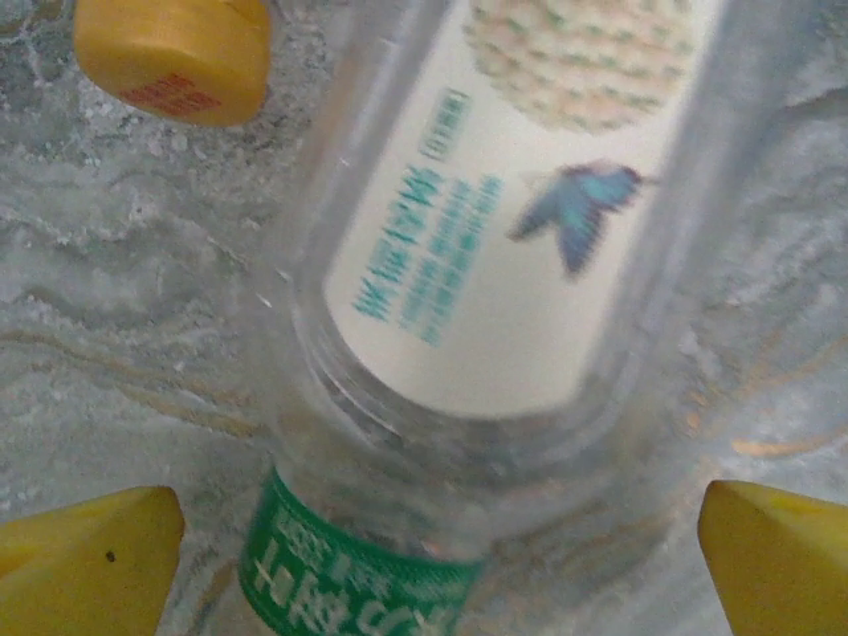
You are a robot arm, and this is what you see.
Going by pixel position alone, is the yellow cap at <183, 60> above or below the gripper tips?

Above

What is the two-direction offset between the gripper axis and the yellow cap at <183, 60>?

Left: 1.5 inches, up: 2.9 inches

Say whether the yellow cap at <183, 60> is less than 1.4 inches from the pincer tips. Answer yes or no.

No

